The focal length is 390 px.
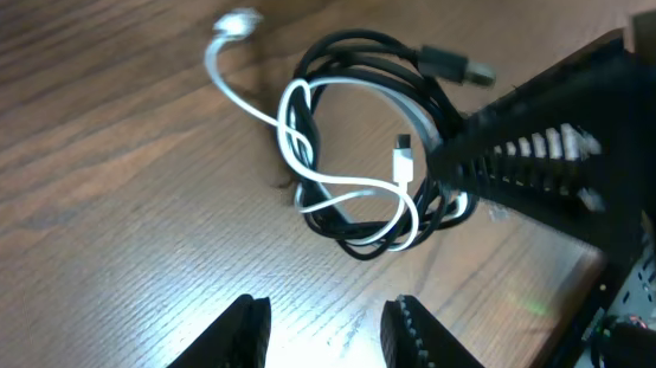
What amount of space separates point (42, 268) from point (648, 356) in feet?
1.616

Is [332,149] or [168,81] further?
[332,149]

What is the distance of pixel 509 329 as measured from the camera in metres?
0.374

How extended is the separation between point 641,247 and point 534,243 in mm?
299

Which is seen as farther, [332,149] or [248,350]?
[332,149]

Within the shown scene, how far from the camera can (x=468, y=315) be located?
34.9 cm

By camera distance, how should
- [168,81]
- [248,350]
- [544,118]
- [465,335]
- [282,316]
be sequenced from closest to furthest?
[248,350], [544,118], [168,81], [282,316], [465,335]

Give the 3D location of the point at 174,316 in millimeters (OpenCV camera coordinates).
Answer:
(-95, 82, 237)

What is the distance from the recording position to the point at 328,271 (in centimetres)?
28.4

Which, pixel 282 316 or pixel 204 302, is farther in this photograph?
pixel 282 316

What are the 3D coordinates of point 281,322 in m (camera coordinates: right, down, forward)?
(-0.033, 0.096, 0.268)

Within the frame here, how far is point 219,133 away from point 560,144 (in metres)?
0.192

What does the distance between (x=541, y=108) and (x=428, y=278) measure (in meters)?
0.231

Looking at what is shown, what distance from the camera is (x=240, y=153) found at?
0.255 metres

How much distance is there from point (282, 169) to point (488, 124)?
157mm

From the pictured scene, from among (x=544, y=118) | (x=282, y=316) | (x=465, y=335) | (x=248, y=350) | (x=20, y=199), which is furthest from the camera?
(x=465, y=335)

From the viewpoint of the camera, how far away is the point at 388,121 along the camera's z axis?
30.8 cm

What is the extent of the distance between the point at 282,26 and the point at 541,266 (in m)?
0.345

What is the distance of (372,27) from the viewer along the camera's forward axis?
0.301m

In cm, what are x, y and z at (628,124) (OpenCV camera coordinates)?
(8.3, -1.6, 10.5)

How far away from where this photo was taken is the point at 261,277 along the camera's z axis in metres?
0.261

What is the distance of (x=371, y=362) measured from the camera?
0.302 m

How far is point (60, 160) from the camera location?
21.0 centimetres
